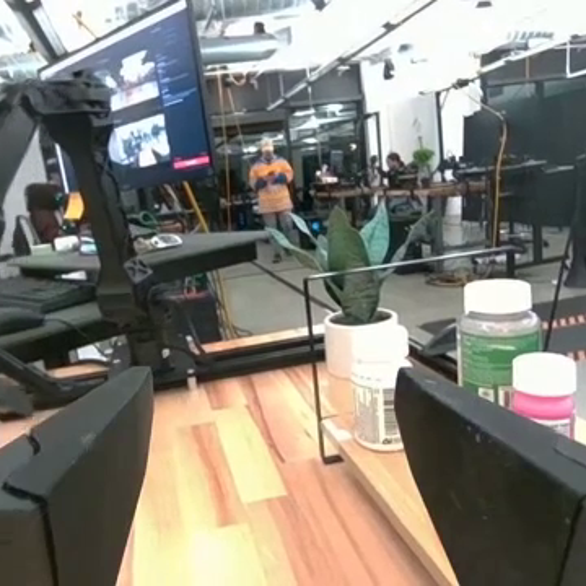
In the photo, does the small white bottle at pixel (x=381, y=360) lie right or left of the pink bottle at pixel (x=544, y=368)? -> Left.
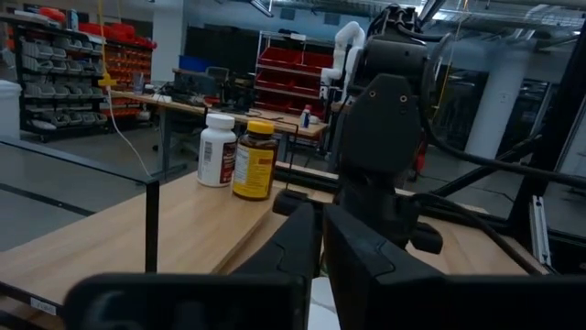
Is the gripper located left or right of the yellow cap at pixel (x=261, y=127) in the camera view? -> Right.
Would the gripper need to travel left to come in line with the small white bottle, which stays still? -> Yes.
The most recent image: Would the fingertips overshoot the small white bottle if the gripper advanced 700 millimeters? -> Yes.
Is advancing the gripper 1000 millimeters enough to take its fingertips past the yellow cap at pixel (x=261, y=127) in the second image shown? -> Yes.
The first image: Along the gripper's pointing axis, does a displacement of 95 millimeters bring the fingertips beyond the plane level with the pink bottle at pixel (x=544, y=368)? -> No.
